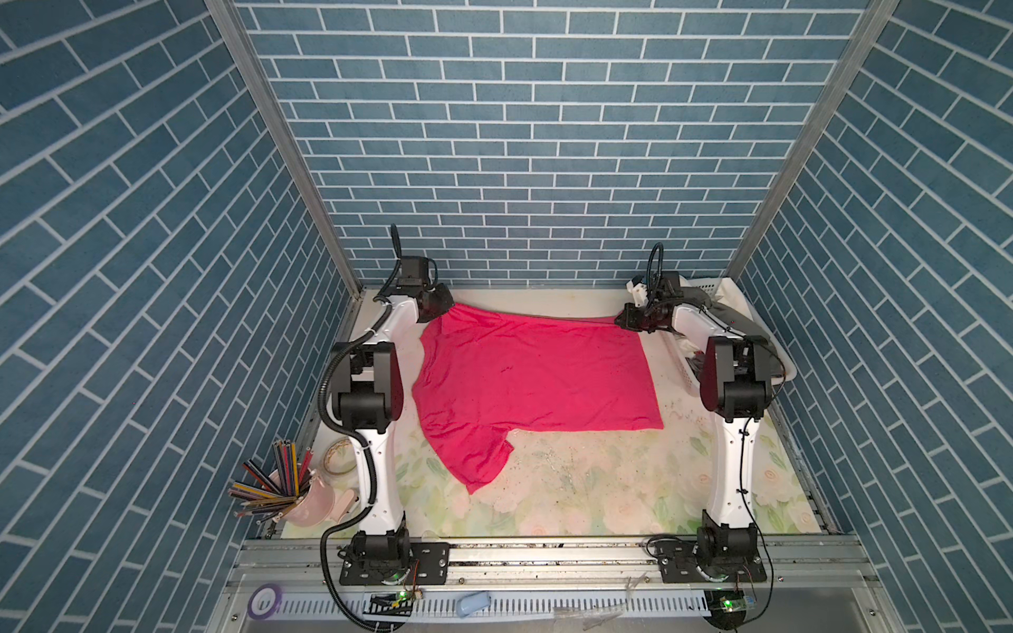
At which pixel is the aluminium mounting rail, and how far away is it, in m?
(796, 563), 0.772 m
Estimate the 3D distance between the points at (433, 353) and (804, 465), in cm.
96.6
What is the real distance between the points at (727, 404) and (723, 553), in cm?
26.3
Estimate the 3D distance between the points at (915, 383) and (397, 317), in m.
0.900
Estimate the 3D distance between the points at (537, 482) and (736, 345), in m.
0.498
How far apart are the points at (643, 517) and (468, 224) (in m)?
0.842
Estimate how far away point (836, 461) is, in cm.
83.7
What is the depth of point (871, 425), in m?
0.744
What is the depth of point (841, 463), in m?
0.822
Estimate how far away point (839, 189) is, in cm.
82.1
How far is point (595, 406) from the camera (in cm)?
96.5
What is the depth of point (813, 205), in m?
0.901
